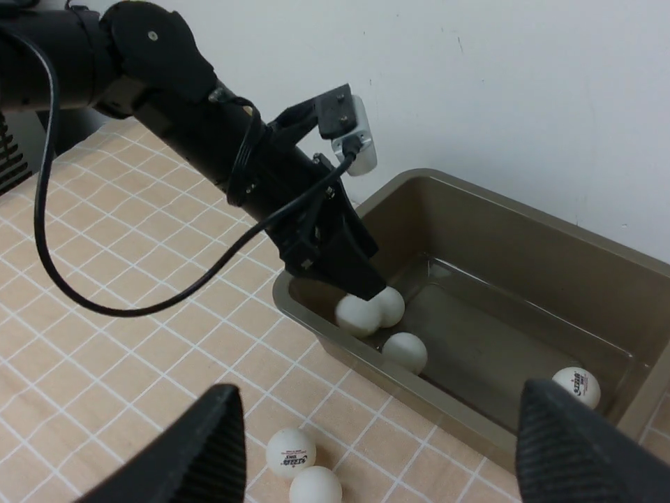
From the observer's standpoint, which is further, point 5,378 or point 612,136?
point 5,378

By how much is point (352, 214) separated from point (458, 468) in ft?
0.724

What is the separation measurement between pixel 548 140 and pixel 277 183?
0.813 ft

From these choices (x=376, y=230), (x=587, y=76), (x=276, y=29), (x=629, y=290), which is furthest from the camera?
(x=276, y=29)

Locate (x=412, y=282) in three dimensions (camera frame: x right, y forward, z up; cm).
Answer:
(8.1, 65.2, -3.2)

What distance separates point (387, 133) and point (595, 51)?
24.1 cm

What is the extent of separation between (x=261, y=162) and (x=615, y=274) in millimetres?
326

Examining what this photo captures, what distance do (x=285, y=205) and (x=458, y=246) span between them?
269mm

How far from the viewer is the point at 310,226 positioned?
0.424 m

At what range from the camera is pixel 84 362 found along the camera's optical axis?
621 mm

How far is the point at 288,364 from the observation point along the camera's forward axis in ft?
1.953

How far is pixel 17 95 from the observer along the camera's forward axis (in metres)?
0.339

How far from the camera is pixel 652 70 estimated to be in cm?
44.2

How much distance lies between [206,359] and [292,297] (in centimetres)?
13.1

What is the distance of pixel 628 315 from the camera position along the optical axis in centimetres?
55.0

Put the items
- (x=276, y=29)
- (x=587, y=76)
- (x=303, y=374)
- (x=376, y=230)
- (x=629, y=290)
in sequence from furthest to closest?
1. (x=276, y=29)
2. (x=376, y=230)
3. (x=303, y=374)
4. (x=629, y=290)
5. (x=587, y=76)

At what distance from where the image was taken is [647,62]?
44.1 cm

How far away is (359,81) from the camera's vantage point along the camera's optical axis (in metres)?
0.643

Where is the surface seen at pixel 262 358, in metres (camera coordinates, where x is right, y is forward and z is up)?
(-0.069, 0.604, -0.102)

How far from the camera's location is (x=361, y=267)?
46.2 cm

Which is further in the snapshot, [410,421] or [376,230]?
[376,230]

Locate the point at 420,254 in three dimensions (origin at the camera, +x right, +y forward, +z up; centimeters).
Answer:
(9.2, 67.7, -0.3)
